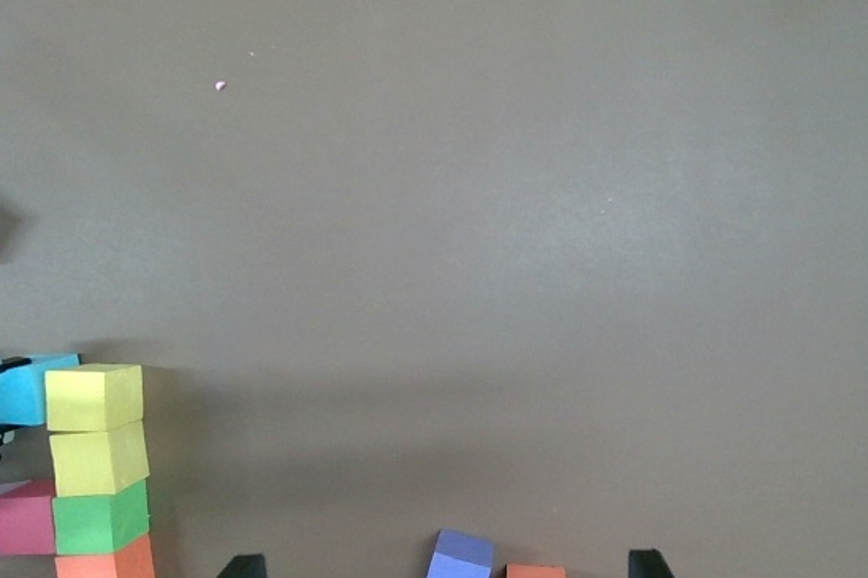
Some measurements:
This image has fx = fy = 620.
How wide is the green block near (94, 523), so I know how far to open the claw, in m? 0.057m
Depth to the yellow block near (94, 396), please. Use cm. 58.7cm
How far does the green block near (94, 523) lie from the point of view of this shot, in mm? 600mm
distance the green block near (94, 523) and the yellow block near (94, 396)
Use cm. 12.8cm
